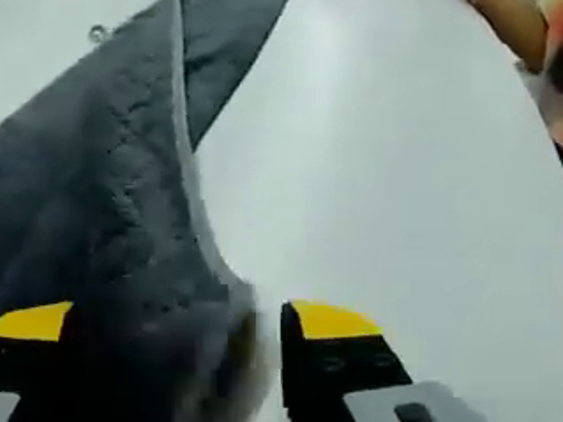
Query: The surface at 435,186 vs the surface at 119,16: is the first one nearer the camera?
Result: yes
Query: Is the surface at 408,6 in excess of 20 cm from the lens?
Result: yes
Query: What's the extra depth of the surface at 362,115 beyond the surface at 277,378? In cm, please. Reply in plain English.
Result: Close to 10.8 cm.
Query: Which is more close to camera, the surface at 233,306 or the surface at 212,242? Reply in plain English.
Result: The surface at 233,306 is in front.
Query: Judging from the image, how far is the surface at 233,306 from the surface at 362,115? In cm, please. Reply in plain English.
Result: Approximately 15.5 cm.
